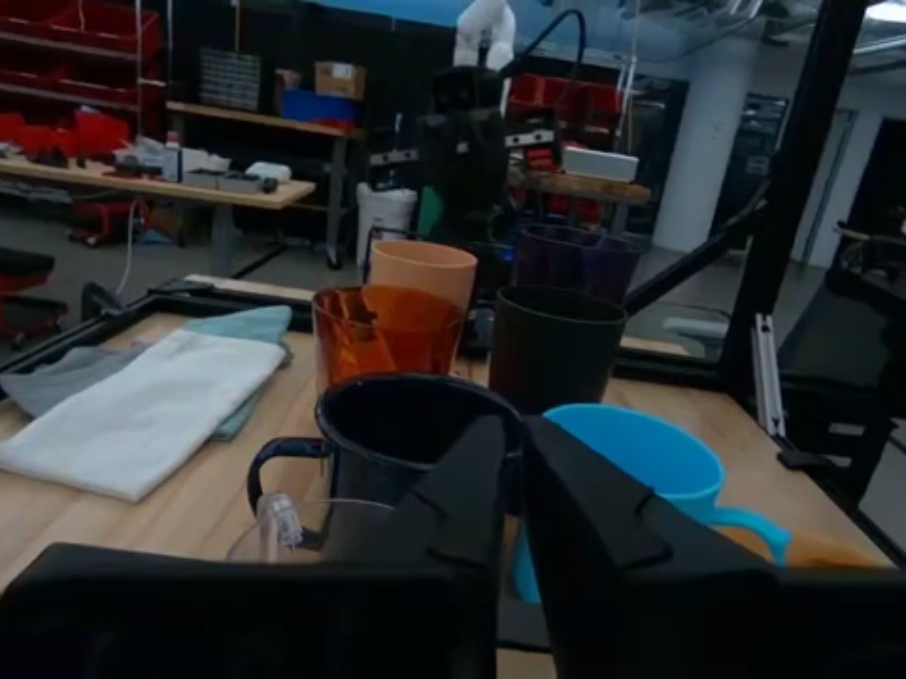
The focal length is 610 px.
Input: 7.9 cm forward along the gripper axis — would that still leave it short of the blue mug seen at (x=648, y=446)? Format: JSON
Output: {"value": true}
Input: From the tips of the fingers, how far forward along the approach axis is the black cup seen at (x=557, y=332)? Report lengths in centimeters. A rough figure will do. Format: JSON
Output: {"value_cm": 21}
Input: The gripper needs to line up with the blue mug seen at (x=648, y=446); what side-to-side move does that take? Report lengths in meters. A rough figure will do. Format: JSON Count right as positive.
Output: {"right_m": 0.08}
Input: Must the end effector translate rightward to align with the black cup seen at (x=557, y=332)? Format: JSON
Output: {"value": true}
